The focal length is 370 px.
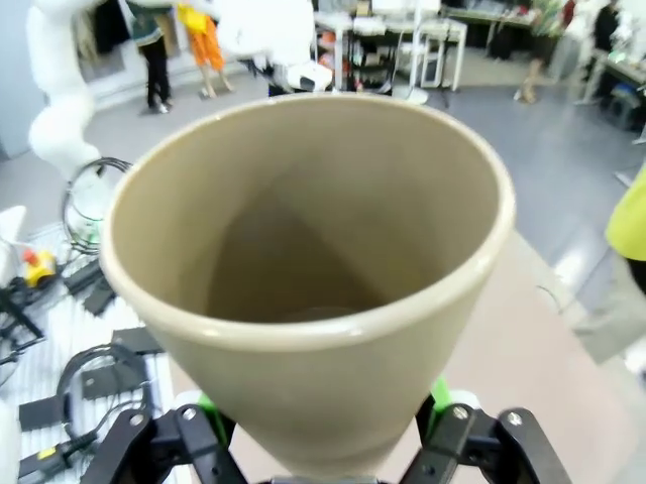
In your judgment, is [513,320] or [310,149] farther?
[513,320]

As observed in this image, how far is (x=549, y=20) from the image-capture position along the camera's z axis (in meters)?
2.45

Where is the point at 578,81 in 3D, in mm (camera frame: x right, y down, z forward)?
(3251, -2213, 3498)

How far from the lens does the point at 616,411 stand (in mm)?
386

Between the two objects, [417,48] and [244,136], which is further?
[417,48]

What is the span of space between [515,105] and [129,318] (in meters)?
3.67

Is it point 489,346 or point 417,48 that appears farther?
point 417,48

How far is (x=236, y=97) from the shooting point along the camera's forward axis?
3.17m

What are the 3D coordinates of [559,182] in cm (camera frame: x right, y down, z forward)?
(167.1, -51.4, 219.9)

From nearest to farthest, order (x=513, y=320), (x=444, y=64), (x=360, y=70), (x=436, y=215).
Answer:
(x=436, y=215)
(x=513, y=320)
(x=360, y=70)
(x=444, y=64)

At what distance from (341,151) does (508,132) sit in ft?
10.18

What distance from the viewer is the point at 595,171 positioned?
7.603ft

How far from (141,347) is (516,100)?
384.3 cm

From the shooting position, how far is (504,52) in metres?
3.94

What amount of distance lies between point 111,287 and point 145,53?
115.27 inches

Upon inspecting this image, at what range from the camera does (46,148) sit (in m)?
0.60

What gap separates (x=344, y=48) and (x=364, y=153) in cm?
304.7

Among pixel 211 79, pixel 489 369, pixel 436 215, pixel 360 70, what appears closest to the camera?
pixel 436 215

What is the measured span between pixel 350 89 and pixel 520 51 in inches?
134.22

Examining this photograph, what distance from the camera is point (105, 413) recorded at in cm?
55.2

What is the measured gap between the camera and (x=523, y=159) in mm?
2383

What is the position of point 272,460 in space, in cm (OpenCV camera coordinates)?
(-6.3, 24.8, 39.1)

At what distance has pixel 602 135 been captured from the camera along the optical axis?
2.80 metres
